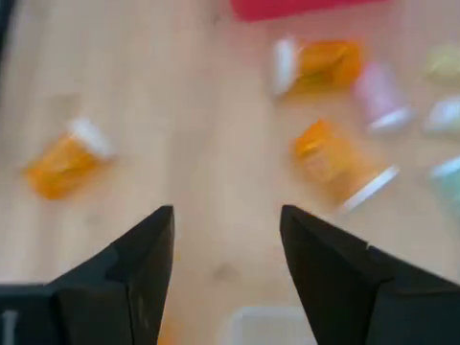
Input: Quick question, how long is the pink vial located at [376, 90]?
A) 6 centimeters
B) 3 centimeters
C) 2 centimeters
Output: A
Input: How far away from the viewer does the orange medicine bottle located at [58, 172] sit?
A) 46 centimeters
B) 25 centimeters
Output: B
